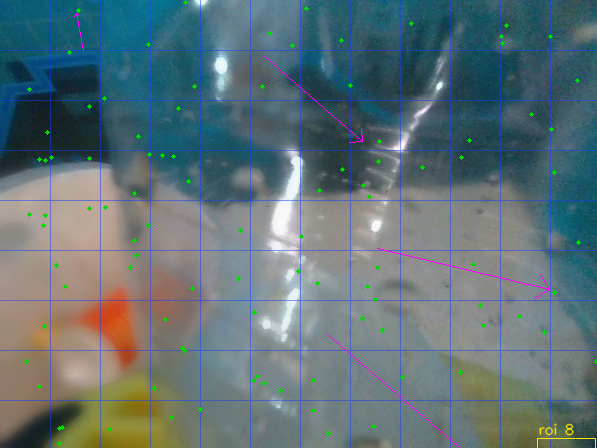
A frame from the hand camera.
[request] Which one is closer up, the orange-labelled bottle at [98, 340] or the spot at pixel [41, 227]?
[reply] the orange-labelled bottle at [98, 340]
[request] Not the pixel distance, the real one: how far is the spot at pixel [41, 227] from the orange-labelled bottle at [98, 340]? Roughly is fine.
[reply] 14 cm
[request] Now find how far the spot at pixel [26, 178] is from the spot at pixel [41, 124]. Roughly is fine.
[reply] 31 cm
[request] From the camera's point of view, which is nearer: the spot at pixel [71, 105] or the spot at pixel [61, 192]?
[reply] the spot at pixel [61, 192]
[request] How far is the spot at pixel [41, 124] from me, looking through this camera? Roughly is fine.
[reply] 56 cm
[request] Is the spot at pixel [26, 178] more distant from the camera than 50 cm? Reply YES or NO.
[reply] NO
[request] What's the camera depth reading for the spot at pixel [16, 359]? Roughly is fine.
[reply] 36 cm
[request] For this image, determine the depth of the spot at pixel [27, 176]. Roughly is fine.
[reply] 32 cm
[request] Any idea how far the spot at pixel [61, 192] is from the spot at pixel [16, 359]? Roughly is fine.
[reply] 18 cm
